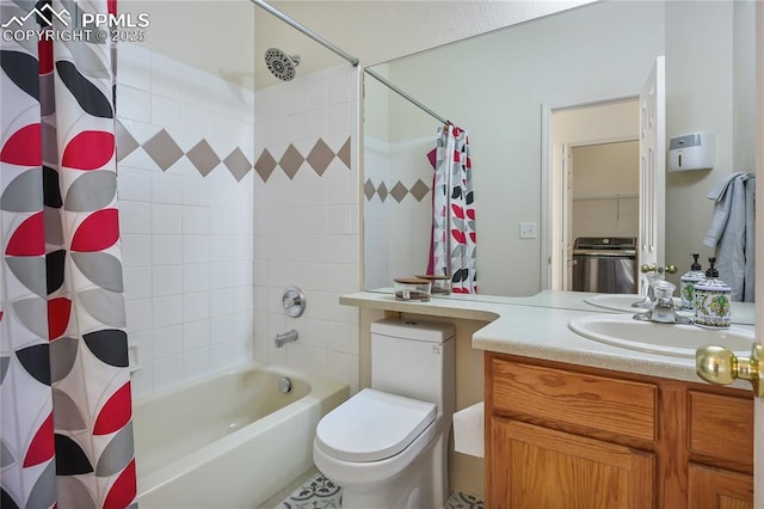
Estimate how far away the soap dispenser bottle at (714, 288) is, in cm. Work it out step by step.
Opposite edges: (712, 257), (712, 328)
Physical size ≈ 20.1 cm
Apparent size = 328 - 257 = 71 px
Focal length ≈ 390 px
Distance from the camera = focal length · physical size / apparent size = 390 · 20.1 / 71 = 110.4 cm
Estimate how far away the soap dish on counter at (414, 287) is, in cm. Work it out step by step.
Opposite edges: (394, 287), (431, 289)
Physical size ≈ 16.7 cm
Apparent size = √((431 - 394)² + (289 - 287)²) = 37 px
Distance from the camera = focal length · physical size / apparent size = 390 · 16.7 / 37 = 176.0 cm
